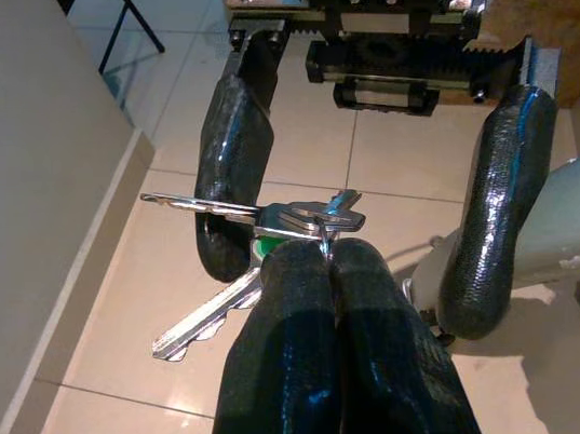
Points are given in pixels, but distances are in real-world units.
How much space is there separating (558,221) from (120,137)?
2.985ft

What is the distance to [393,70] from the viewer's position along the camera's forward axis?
15.3 centimetres

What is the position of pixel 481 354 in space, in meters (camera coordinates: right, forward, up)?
(0.376, 0.865, -0.272)

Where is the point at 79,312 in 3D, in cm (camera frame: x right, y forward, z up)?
(-44.3, 91.6, -20.2)

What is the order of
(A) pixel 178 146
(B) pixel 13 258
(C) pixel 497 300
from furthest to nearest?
(A) pixel 178 146
(B) pixel 13 258
(C) pixel 497 300

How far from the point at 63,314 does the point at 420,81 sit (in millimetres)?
910

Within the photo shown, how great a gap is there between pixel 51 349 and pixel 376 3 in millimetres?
929

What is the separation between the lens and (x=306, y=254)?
88 mm

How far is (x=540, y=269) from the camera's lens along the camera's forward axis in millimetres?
389

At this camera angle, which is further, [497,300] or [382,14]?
[382,14]

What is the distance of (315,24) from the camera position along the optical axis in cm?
14.3

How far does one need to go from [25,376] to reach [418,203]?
34.48 inches

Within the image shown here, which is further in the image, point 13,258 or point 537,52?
point 13,258

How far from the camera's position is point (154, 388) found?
2.831ft

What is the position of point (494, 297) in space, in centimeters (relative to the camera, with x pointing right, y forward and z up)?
(4.9, 10.5, -1.9)

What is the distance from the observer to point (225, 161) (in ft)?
0.452

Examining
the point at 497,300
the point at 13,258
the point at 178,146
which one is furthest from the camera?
the point at 178,146

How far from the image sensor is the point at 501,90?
0.142 m

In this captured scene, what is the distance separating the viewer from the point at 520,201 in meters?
0.111

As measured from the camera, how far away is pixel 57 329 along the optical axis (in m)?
0.860

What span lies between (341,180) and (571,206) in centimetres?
73.1

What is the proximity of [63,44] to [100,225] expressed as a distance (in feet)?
1.211

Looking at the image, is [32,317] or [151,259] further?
[151,259]
